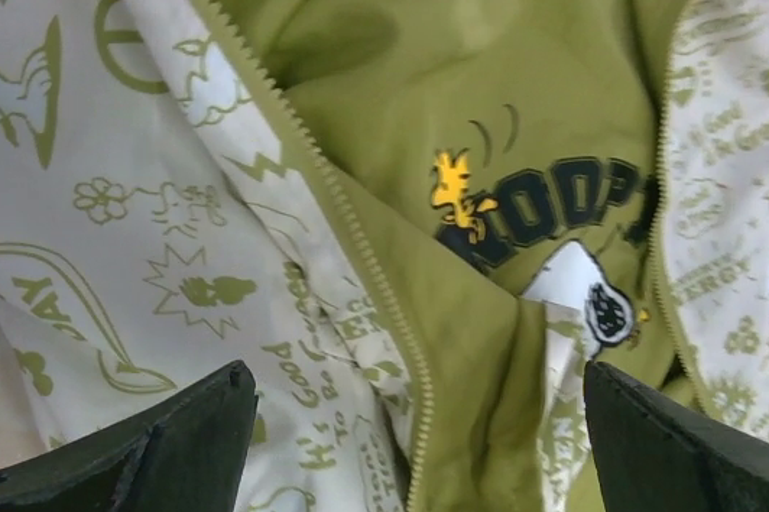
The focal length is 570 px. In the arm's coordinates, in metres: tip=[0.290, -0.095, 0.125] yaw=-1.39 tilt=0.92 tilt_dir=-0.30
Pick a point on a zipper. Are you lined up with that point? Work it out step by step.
Zipper: pixel (211, 13)
Going straight down, the gripper lands at: (318, 341)
Offset right in the image ≈ -0.039 m
Offset up in the image ≈ 0.105 m
Image right, in the arm's axes = (cos(yaw), sin(yaw)) = (cos(-1.39), sin(-1.39)) = (0.180, -0.984)
Image up, in the arm's axes = (-sin(yaw), cos(yaw)) = (0.984, 0.180)
Move = offset right × image right + offset up × image up = -0.039 × (0.180, -0.984) + 0.105 × (0.984, 0.180) = (0.096, 0.057) m
Target = tip + move = (0.290, -0.095) + (0.096, 0.057) = (0.386, -0.038) m
Length of the move = √(0.096² + 0.057²) = 0.112 m
Lined up (within 0.02 m)? 0.112 ≥ 0.02, so no
